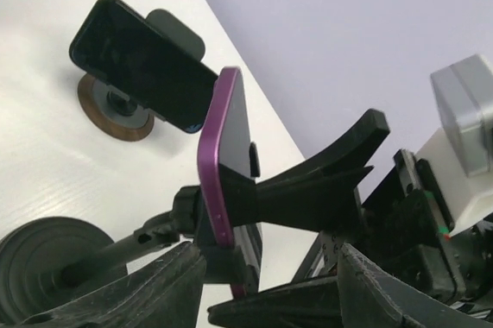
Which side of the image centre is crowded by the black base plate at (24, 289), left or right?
Left.

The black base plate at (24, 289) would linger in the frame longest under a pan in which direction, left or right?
Left.

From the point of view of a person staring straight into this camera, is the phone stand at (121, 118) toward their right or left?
Right.

